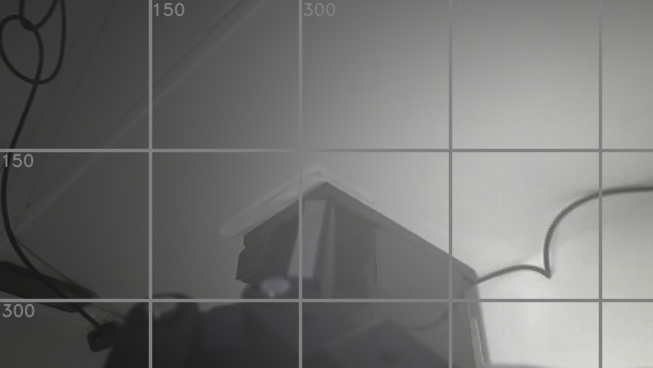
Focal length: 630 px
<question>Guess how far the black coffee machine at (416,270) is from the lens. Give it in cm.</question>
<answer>Approximately 84.3 cm</answer>
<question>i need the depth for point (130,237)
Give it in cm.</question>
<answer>Approximately 89.3 cm</answer>
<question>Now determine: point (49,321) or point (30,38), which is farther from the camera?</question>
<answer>Point (30,38)</answer>
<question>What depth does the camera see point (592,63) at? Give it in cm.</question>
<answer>Approximately 63.0 cm</answer>
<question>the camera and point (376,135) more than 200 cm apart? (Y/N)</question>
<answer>N</answer>
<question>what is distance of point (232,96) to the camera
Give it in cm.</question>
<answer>Approximately 67.9 cm</answer>
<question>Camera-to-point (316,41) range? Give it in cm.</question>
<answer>Approximately 62.0 cm</answer>
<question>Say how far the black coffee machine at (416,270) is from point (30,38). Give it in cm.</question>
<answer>Approximately 88.2 cm</answer>
